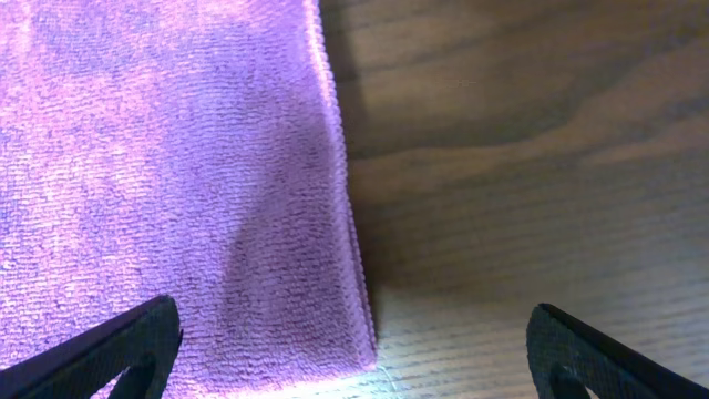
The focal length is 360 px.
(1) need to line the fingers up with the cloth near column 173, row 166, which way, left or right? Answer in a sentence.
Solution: I'd say left.
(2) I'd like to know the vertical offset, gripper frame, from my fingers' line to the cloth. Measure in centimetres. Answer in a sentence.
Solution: Shift 2.7 cm up to line up.
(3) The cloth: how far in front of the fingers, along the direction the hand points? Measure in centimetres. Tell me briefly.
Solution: About 5.2 cm along the axis.
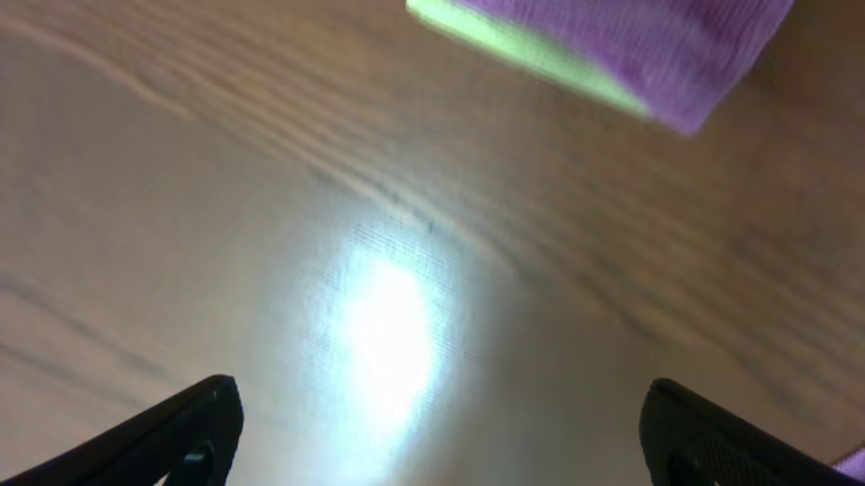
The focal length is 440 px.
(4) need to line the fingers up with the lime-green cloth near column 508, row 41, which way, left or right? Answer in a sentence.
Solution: I'd say right.
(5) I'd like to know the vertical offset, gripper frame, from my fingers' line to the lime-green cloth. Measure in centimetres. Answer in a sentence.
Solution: Shift 6.7 cm up to line up.
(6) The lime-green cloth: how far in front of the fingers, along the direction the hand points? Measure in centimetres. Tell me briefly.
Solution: About 17.8 cm along the axis.
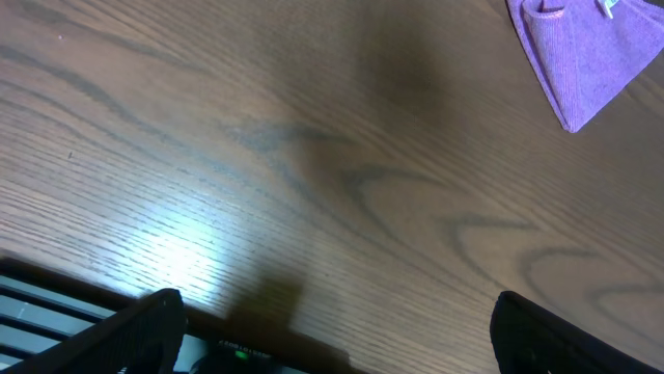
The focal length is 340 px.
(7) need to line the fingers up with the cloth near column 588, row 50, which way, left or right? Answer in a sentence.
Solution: I'd say right.
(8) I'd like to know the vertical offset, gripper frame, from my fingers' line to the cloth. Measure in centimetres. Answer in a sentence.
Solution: Shift 4.7 cm up to line up.
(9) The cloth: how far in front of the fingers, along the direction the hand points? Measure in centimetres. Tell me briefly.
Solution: About 31.7 cm along the axis.
